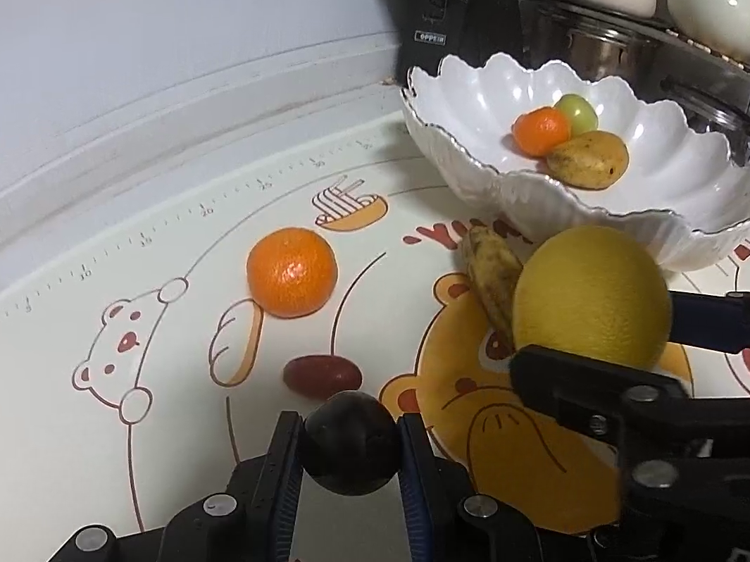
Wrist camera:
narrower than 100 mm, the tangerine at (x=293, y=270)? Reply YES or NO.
YES.

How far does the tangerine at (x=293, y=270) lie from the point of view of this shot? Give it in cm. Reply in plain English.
The distance between the lens and the tangerine at (x=293, y=270) is 20.1 cm.

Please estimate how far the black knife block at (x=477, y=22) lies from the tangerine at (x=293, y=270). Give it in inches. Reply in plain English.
Measured point to point, the black knife block at (x=477, y=22) and the tangerine at (x=293, y=270) are 14.8 in apart.

